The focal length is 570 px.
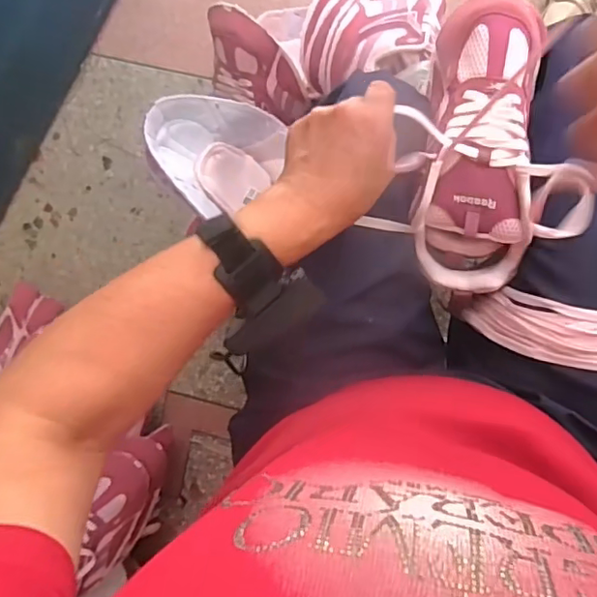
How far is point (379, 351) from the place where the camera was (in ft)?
1.612

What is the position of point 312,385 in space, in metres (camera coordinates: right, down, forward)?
(0.014, 0.073, 0.505)

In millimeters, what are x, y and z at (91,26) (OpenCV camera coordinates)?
(-352, -469, 985)

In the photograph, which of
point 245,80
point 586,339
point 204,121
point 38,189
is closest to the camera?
point 586,339

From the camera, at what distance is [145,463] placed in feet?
2.979

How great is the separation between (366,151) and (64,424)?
0.757 feet

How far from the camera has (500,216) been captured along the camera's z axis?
17.37 inches

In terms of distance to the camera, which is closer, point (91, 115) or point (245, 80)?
point (245, 80)

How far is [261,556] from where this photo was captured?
0.739 feet

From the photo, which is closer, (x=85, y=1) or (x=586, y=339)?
(x=586, y=339)

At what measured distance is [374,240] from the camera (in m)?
0.463

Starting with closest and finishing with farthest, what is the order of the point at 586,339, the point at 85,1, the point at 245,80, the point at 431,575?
the point at 431,575, the point at 586,339, the point at 245,80, the point at 85,1

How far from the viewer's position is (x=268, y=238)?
0.350 metres

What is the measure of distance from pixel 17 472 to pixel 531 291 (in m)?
0.378

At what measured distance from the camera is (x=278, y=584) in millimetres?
214

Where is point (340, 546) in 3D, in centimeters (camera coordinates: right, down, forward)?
(1.7, 9.3, 22.6)

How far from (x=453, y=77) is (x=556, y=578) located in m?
0.381

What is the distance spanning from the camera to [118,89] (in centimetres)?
101.2

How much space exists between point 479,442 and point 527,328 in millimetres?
149

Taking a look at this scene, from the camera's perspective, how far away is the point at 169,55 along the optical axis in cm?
99.1

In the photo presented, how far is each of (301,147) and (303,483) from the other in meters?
0.212

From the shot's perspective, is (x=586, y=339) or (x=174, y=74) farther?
(x=174, y=74)

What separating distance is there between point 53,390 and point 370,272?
0.815 ft
